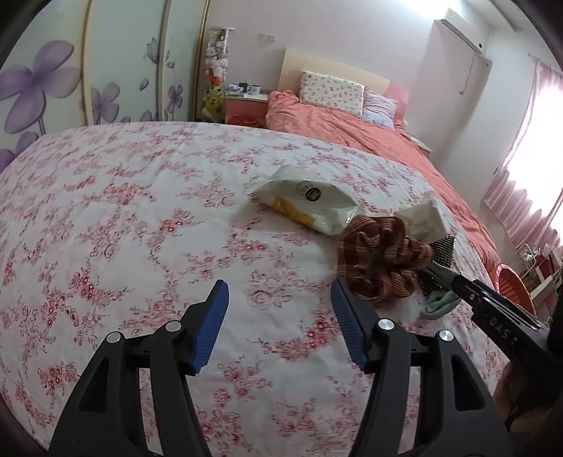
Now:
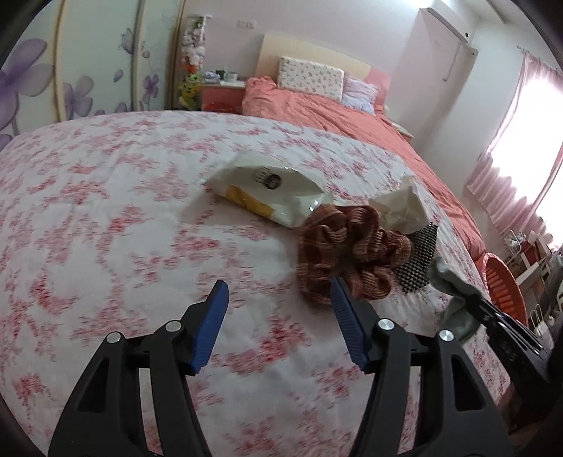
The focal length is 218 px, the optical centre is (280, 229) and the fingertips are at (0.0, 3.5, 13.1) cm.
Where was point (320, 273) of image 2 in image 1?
[357, 273]
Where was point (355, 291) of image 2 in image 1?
[386, 289]
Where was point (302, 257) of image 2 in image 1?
[341, 259]
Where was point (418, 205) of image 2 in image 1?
[438, 218]
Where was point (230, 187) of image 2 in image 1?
[276, 198]
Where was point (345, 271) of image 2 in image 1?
[377, 273]
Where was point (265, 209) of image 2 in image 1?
[307, 219]
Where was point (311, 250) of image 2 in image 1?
[350, 253]
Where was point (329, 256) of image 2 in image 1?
[365, 259]
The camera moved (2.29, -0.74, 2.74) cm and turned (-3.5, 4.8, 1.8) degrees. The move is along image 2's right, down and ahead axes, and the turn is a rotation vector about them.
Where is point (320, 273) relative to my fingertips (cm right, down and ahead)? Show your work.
Same point in image 1: (357, 273)
Lens distortion: too large to triangulate
Depth by eye ~ 15.7 cm
Right of the camera ~ 3.0 cm
Down from the camera ~ 3.3 cm
From the fingertips = (right, down, depth) - fingertips = (3.0, 3.3, 15.7) - (0.0, 3.5, 13.1) = (3.0, -0.2, 2.6) cm
Between the fingers? no
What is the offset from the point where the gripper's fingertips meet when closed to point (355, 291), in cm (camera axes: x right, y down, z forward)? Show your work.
Same point in image 1: (386, 289)
Lens distortion: too large to triangulate
Depth by eye ~ 15.1 cm
Right of the camera ~ 5.6 cm
Down from the camera ~ 4.6 cm
From the fingertips = (right, down, depth) - fingertips = (5.6, 4.6, 15.1) - (0.0, 3.5, 13.1) = (5.6, 1.1, 2.0) cm
Between the fingers? no
